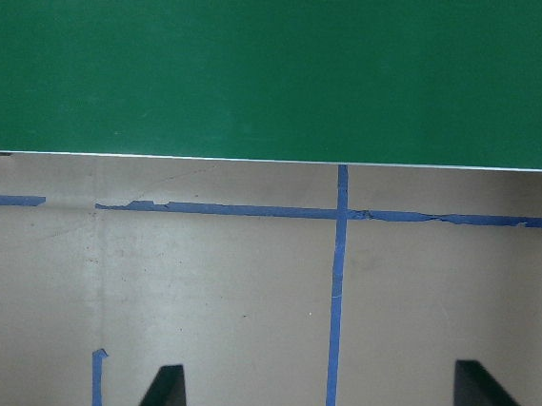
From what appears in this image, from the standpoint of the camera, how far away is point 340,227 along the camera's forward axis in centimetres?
44.4

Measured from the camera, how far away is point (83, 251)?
1.518ft

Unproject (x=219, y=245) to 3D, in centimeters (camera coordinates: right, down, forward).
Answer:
(-5.3, 4.4, 45.3)

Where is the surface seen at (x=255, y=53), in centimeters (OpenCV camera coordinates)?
(-1.2, -12.3, 36.5)

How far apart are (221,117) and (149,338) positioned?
0.820 ft

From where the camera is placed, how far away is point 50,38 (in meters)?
0.377

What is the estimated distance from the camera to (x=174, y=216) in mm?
454

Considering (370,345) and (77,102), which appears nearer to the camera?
(77,102)

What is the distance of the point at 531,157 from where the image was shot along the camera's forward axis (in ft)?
1.169

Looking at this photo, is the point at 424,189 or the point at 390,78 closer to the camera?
the point at 390,78

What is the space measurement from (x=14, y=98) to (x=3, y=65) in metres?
0.030

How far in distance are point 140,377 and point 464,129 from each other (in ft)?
1.317

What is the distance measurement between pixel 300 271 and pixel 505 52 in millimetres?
268

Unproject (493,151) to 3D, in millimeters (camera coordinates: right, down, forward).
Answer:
(183, -42, 358)

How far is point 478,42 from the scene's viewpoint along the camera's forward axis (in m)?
0.354

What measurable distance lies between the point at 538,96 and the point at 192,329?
1.271 ft

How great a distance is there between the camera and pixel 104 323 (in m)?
0.467

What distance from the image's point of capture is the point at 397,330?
1.471 feet

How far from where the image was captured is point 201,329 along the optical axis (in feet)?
1.513

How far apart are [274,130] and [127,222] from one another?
0.193 metres

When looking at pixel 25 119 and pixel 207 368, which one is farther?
pixel 207 368
